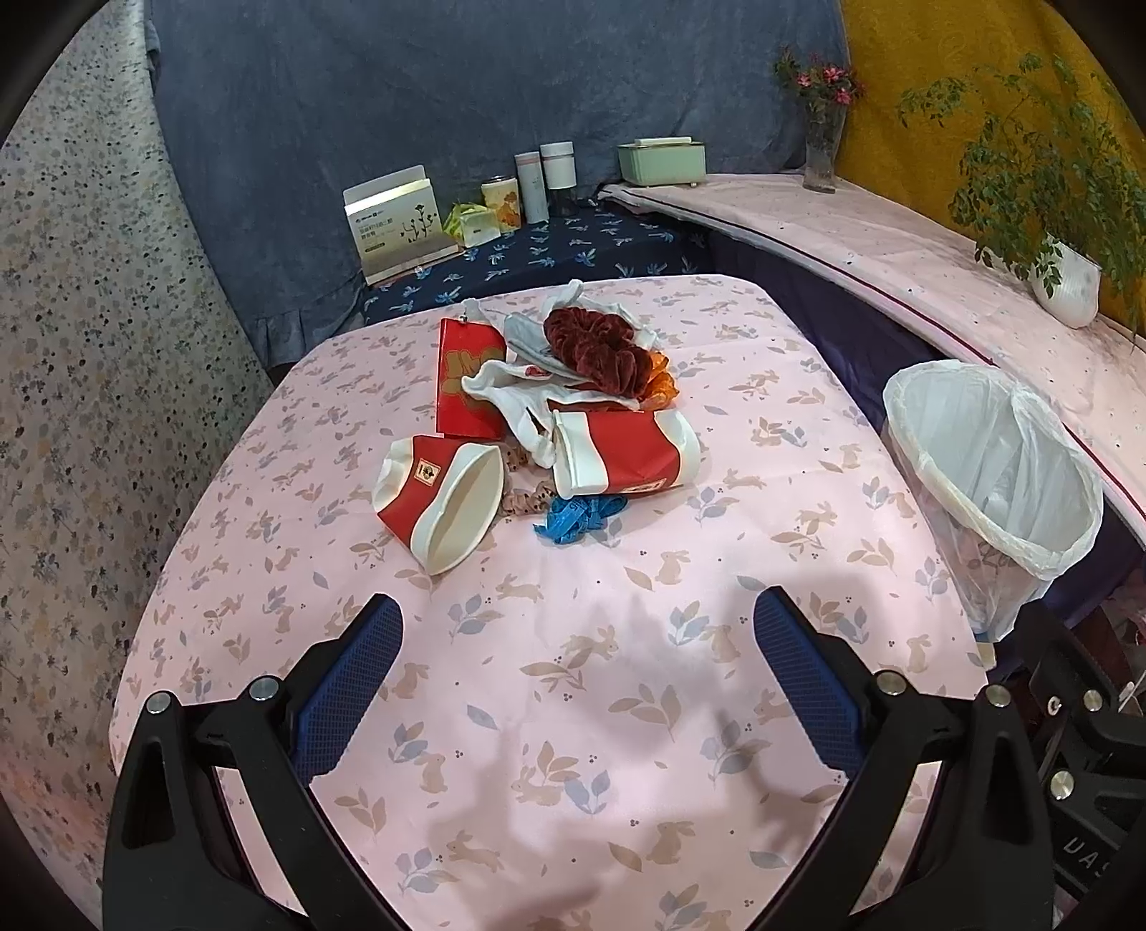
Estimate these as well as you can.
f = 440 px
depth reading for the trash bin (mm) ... 363
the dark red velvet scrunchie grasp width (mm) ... 84
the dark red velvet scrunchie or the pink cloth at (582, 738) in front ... pink cloth
